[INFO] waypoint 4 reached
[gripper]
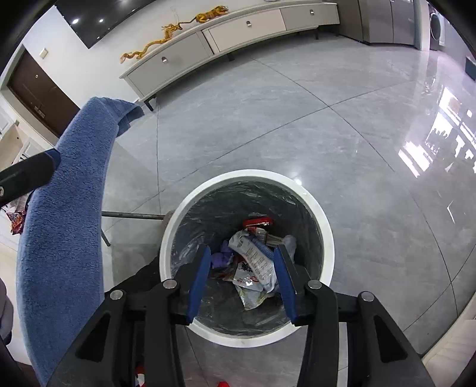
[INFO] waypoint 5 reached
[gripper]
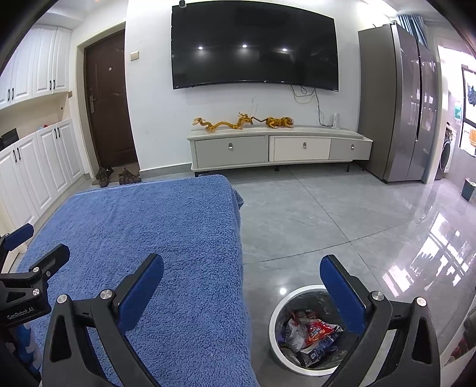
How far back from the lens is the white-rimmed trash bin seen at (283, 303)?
About 38.0cm.

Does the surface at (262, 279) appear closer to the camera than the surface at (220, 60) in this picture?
Yes.

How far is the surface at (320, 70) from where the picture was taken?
About 127.1cm.

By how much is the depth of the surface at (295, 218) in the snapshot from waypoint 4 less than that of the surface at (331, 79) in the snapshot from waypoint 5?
104.6cm.

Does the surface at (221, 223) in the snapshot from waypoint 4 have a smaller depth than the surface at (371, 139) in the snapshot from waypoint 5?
Yes.

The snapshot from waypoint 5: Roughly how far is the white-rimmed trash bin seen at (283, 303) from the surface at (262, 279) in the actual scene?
About 35.5cm.

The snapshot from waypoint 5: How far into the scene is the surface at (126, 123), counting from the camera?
About 184.2cm.

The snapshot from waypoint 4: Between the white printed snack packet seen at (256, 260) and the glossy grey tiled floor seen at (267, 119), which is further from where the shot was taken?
The glossy grey tiled floor.

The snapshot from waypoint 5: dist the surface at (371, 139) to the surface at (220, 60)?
About 167.0cm.

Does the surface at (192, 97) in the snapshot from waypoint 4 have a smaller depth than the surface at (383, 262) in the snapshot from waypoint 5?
No.

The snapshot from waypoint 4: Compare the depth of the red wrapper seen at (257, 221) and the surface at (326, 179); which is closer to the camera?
The red wrapper seen at (257, 221).

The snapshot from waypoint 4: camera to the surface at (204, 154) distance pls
About 69.9cm.

